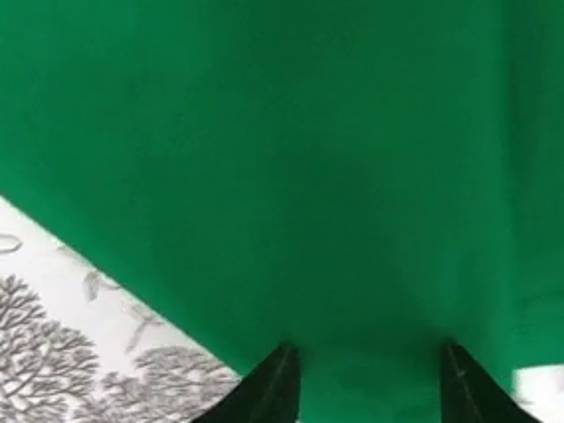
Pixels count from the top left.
- Could you estimate how far the surface at (272, 40) is from the camera?
Options: 2.6 cm | 5.5 cm | 11.8 cm
- 11.8 cm
- For this photo, is the surface at (256, 32) or the surface at (127, 410) closer to the camera?
Options: the surface at (127, 410) | the surface at (256, 32)
- the surface at (256, 32)
- Hey, which is nearer the camera, the surface at (299, 309) or the surface at (274, 420)?
Options: the surface at (274, 420) | the surface at (299, 309)
- the surface at (274, 420)
- Find the distance between the surface at (60, 380) and the camera.
Options: 16.3 cm | 33.2 cm
- 16.3 cm
- Estimate the distance that separates the surface at (256, 32) and the surface at (60, 380).
Options: 35.4 cm | 17.5 cm | 4.3 cm | 8.6 cm
- 8.6 cm
- What's the distance from my viewpoint to the surface at (519, 131)?
Options: 12.3 cm | 23.9 cm
- 12.3 cm
